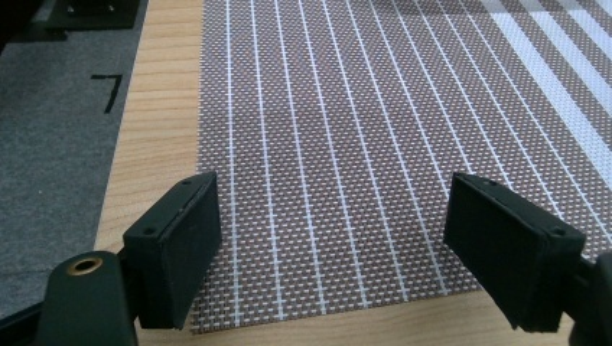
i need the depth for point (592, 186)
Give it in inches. About 4.6in from the camera.
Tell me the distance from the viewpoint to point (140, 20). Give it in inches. It's about 43.9in away.
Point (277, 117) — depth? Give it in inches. It's 5.0in away.
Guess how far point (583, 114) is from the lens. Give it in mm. About 134mm from the camera.
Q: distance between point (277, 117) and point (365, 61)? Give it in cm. Looks like 5.2cm.
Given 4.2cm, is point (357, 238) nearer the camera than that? No.
